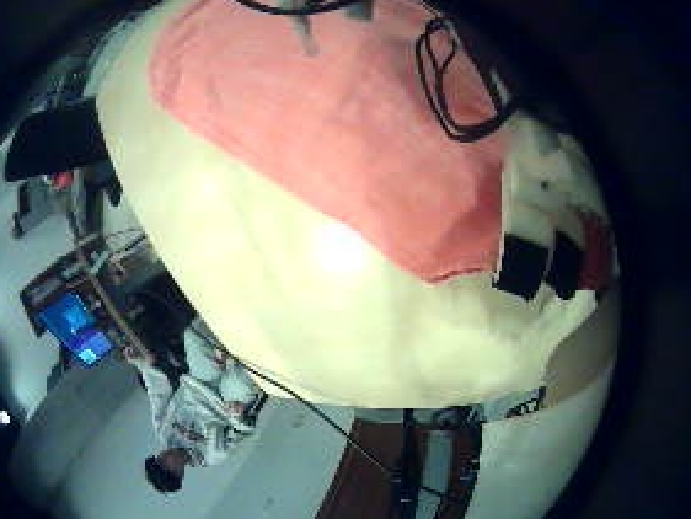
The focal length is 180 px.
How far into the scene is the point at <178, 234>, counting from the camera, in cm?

Approximately 16.1 cm

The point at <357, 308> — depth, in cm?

Approximately 15.1 cm

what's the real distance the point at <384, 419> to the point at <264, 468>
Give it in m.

Approximately 1.433 m

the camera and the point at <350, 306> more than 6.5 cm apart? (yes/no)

Yes

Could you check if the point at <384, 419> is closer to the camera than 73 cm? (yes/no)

Yes

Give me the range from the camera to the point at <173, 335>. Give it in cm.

Approximately 110.2 cm

